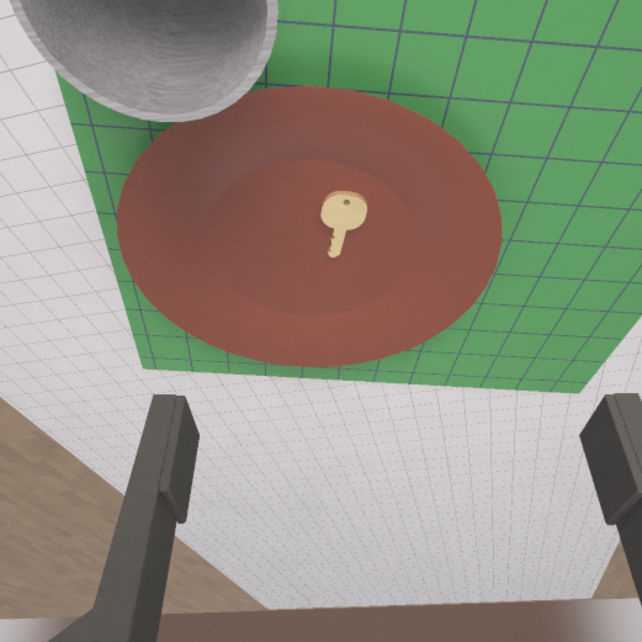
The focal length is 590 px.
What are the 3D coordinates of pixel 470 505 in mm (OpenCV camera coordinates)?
(183, 227, 721)

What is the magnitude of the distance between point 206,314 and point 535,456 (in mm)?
391

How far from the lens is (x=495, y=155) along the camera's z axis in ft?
1.061

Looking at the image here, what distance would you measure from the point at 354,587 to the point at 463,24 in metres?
0.962

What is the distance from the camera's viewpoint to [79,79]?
7.27 inches

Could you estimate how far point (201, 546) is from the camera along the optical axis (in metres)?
0.864

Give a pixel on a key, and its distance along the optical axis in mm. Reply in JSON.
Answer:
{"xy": [343, 216], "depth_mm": 348}

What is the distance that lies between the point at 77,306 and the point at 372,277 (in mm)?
220

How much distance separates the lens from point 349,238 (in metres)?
0.367

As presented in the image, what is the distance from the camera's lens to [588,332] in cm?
44.3

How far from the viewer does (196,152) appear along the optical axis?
0.310 metres

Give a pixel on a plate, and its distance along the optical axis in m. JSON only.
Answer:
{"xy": [269, 240], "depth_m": 0.370}

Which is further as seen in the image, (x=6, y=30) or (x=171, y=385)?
(x=171, y=385)

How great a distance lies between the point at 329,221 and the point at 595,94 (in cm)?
15.3

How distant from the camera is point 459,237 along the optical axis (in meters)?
0.355

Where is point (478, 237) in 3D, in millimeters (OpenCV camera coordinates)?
(94, -50, 352)

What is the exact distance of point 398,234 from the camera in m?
0.364

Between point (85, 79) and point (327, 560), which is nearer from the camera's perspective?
point (85, 79)

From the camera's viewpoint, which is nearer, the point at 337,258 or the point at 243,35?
the point at 243,35
